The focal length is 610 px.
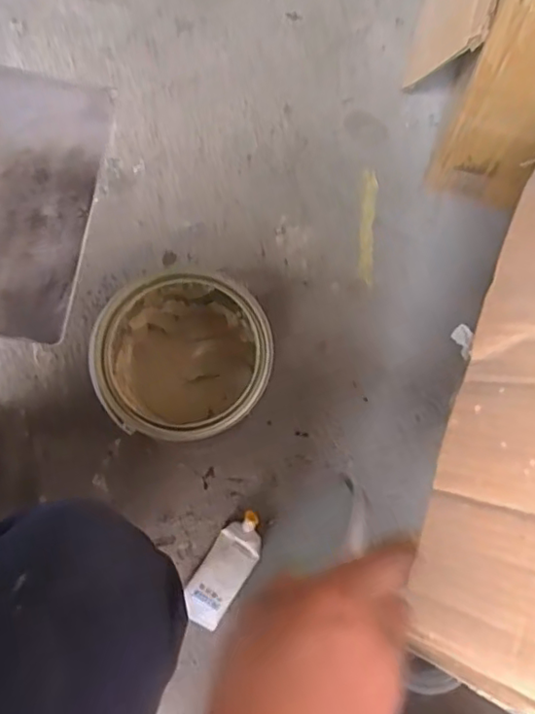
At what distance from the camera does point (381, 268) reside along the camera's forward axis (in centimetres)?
73.4

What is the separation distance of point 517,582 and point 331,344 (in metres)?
0.384

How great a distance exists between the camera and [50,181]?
1.001 feet

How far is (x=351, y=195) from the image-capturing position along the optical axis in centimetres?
76.0

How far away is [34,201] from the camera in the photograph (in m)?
0.304

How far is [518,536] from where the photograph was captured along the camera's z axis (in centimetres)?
37.8

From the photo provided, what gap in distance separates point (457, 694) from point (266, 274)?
49.7cm

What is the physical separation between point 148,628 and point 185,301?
35.3cm

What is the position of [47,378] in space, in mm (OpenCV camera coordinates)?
(-251, 25, 679)

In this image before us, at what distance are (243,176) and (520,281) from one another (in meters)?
0.405

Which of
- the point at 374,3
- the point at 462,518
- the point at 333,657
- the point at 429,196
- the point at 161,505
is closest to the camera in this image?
the point at 333,657

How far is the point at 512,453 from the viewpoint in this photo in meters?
0.400

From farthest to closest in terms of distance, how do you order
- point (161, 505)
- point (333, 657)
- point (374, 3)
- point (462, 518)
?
point (374, 3) → point (161, 505) → point (462, 518) → point (333, 657)

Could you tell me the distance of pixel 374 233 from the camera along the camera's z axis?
0.744 metres

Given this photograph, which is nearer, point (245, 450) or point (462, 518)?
point (462, 518)

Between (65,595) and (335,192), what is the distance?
566 millimetres

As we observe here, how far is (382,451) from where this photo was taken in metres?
0.676

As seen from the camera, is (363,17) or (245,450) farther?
(363,17)

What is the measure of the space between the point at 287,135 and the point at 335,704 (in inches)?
26.10

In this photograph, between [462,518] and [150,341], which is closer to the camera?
[462,518]

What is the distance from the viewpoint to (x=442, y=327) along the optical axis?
2.326 feet

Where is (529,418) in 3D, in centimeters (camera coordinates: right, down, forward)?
(16.5, 3.9, 40.2)

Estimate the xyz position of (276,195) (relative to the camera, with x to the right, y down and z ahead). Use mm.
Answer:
(10, -196, 749)
